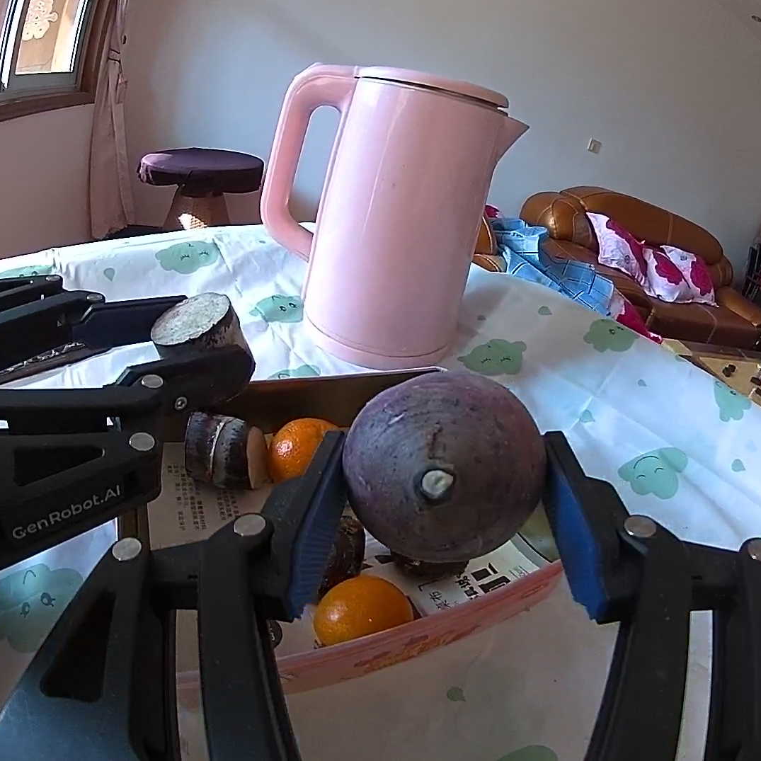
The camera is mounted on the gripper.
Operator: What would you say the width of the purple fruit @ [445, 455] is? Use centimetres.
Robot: about 4.7 centimeters
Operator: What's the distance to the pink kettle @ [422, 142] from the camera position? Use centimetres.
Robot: about 27.6 centimeters
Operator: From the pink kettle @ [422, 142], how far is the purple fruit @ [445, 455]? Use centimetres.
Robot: about 24.2 centimeters
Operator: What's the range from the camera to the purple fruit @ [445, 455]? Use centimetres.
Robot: about 8.8 centimeters
